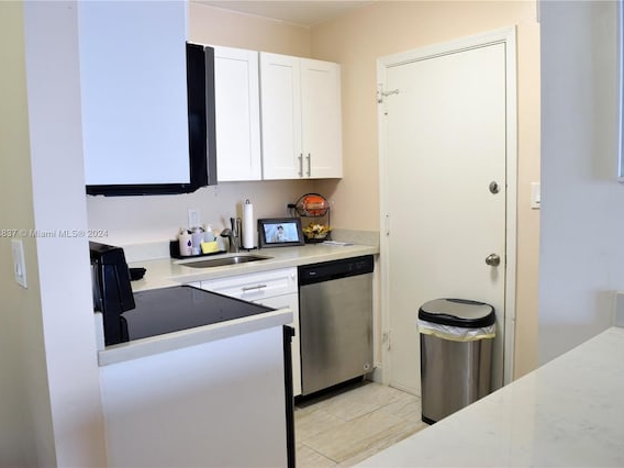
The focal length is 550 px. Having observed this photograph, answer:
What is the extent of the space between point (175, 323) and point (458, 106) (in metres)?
2.11

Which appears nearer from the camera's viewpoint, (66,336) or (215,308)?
(66,336)

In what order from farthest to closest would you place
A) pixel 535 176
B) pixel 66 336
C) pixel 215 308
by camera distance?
pixel 535 176 → pixel 215 308 → pixel 66 336

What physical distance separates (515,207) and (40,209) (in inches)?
92.1

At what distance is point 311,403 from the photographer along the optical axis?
3.41m

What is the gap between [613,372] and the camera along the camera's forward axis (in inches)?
45.7

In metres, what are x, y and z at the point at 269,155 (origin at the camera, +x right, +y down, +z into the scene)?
(-0.27, -0.50, 3.51)

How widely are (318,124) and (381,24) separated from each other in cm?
76

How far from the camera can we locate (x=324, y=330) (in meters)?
3.41

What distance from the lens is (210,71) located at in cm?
176

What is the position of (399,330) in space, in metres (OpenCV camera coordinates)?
(0.57, 0.63, 3.58)

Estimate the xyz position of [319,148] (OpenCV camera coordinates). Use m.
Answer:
(0.05, -0.58, 3.75)

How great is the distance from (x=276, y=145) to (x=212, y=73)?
1.79 meters

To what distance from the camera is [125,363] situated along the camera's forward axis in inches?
60.9

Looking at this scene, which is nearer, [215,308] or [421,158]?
[215,308]

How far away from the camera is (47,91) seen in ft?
4.45

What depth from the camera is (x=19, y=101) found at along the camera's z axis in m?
1.40

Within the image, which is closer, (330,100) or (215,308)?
(215,308)

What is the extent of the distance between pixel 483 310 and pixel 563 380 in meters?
1.88

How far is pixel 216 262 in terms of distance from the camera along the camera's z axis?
11.1ft

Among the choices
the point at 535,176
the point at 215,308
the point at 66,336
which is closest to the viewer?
the point at 66,336

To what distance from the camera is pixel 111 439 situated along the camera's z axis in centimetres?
153

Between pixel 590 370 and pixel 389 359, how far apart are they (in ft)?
8.33
